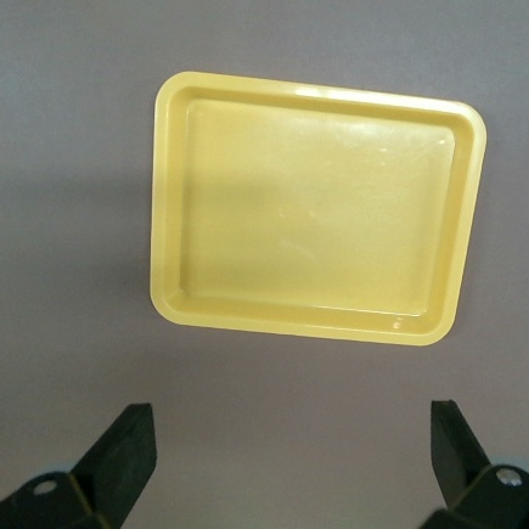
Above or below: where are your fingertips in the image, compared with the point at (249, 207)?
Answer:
below
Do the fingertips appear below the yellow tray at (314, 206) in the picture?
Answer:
yes
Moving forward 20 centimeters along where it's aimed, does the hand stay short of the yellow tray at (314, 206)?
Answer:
yes
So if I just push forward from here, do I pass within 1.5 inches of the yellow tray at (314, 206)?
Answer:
no
